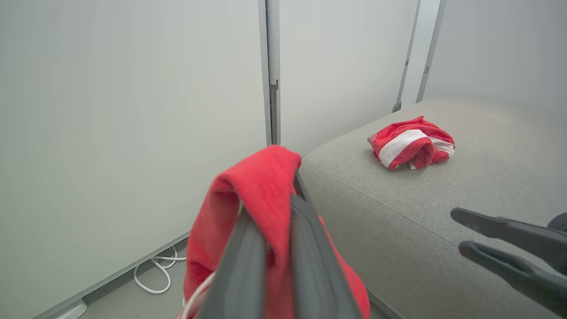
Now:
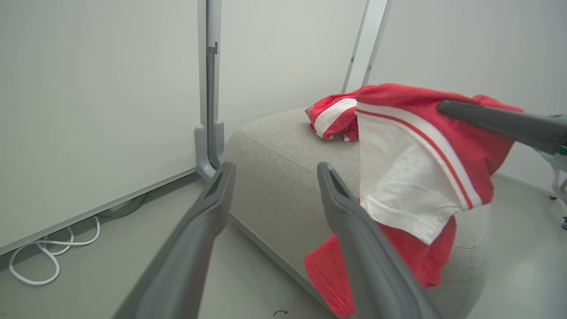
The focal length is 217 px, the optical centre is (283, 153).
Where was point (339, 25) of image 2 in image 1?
[389, 33]
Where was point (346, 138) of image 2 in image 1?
[412, 166]
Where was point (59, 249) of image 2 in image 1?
[168, 263]
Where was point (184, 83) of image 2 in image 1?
[253, 120]
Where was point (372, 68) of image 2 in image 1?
[430, 70]
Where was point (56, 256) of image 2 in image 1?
[166, 269]
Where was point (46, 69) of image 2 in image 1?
[157, 129]
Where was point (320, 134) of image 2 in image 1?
[385, 163]
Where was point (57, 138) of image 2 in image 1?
[166, 178]
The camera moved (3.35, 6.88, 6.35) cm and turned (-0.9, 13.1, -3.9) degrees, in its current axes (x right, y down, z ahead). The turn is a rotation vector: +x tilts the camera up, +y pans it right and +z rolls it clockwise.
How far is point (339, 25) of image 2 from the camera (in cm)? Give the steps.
Match in image 1: (389, 33)
Lens distortion: small
Without the rotation = (389, 33) rotated by (0.9, -13.1, 3.9) degrees = (341, 44)
Shift in y = 44 - 25 = 19 px
Pixels from centre = 44 - 153 = -109 px
Depth = (focal length × move down - pixels from centre × move ahead) / shift = (217 × 6.88 - (-109) × 6.35) / 19 = (1492.96 - (-692.15)) / 19 = 2185.11 / 19 = 115.0 cm
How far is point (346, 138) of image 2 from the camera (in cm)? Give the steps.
Match in image 1: (412, 166)
Lens distortion: small
Without the rotation = (412, 166) rotated by (0.9, -13.1, 3.9) degrees = (351, 168)
Shift in y = 168 - 138 = 30 px
Pixels from centre = 168 - 153 = 15 px
Depth = (focal length × move down - pixels from centre × move ahead) / shift = (217 × 6.88 - 15 × 6.35) / 30 = (1492.96 - 95.25) / 30 = 1397.71 / 30 = 46.6 cm
